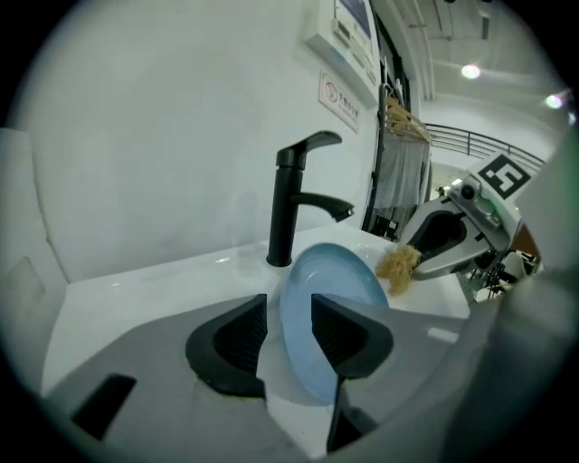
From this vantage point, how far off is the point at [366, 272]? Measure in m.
Maybe 0.243 metres.
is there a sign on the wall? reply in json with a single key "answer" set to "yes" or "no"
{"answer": "yes"}
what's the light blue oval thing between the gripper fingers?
a plate
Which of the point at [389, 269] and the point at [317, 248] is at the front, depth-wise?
The point at [389, 269] is closer.
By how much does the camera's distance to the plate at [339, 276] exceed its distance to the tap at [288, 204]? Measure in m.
Depth difference is 0.046 metres.
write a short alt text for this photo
a robot gripper holds a plate over a white sink while another gripper holds a tan scrubber beside it.
